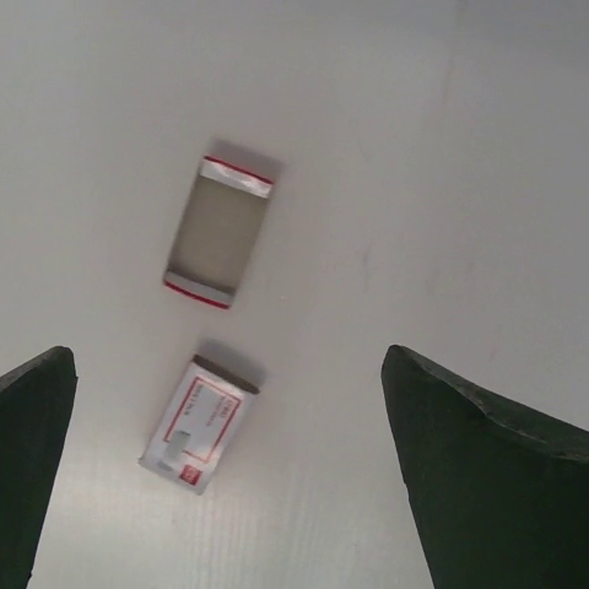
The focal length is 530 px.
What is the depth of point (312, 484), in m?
0.29
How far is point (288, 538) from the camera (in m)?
0.29
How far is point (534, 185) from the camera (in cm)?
24.1
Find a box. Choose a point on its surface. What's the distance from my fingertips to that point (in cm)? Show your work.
Where the fingertips would meet: pixel (227, 356), depth ≈ 14.9 cm
Box: pixel (212, 399), depth ≈ 27.5 cm
Ahead = object depth - fingertip depth = 27.5 - 14.9 = 12.6 cm
Right of the fingertips ≈ -0.9 cm
Down from the fingertips ≈ 3.7 cm
Straight-line distance = sqrt(ahead^2 + right^2 + down^2) = sqrt(12.6^2 + (-0.9)^2 + 3.7^2) = 13.2 cm
